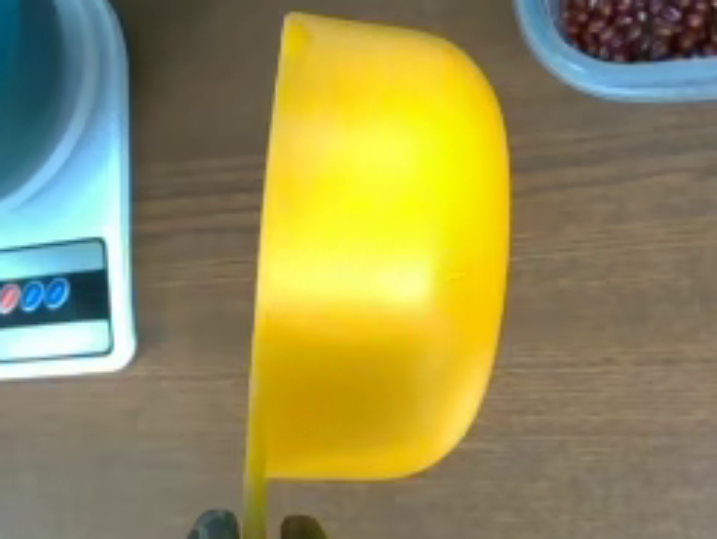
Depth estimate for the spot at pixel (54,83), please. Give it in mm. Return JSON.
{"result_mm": 413}
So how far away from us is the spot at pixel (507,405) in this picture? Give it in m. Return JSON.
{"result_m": 0.401}
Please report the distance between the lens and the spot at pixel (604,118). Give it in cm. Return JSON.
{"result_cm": 40.6}
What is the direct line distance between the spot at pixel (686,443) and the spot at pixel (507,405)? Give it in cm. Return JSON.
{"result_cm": 6.8}
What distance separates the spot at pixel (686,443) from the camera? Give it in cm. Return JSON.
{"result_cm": 38.1}
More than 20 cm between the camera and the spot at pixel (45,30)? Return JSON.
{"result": true}
